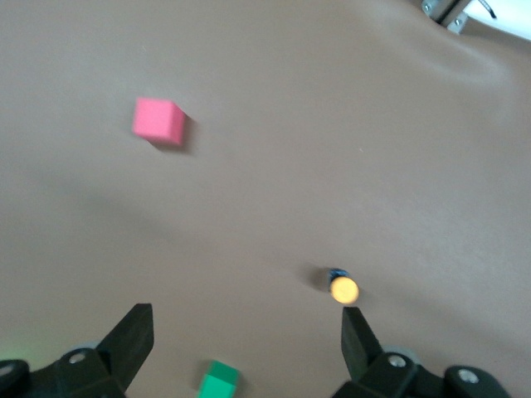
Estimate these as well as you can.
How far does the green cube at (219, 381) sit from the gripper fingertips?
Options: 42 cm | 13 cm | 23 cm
42 cm

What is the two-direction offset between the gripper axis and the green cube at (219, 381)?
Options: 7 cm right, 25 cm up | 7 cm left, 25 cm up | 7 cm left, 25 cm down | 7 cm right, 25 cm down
7 cm left, 25 cm down

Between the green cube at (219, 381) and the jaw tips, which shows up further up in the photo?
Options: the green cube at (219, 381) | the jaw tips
the jaw tips

